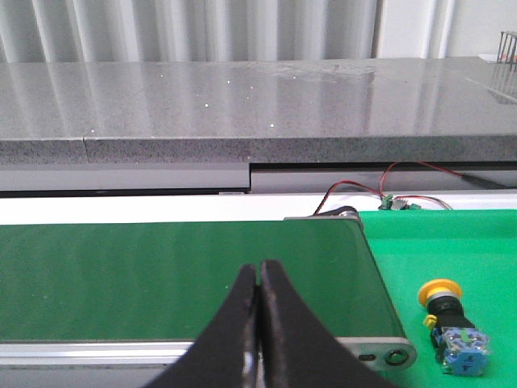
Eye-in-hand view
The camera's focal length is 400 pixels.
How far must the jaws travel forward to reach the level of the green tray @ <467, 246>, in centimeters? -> Close to 32.2cm.
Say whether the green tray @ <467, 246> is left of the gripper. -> No
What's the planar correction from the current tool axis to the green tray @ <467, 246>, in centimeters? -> It's 24.4cm right and 16.4cm down in the gripper's frame.
